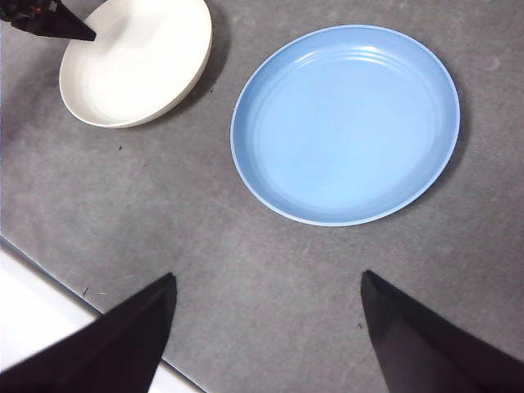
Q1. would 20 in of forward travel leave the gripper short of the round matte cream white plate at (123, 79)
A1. No.

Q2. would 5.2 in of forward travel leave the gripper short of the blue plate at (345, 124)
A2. Yes.

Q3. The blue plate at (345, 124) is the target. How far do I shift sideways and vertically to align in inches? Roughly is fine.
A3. Right: 3 in, then up: 0 in.

